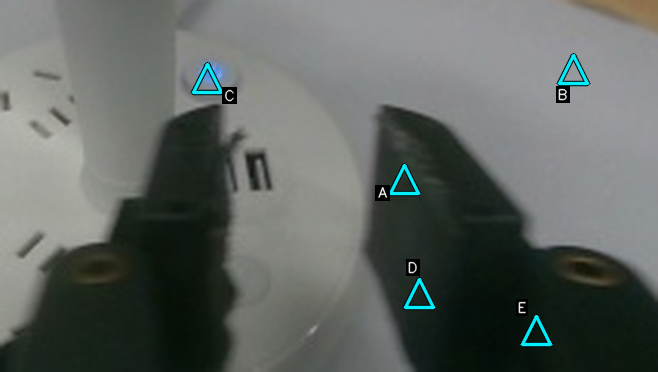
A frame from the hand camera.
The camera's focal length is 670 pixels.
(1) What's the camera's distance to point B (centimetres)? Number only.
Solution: 26.2
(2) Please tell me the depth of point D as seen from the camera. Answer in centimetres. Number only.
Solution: 8.7
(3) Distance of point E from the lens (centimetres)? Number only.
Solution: 6.8
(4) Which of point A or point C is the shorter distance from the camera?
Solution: point A
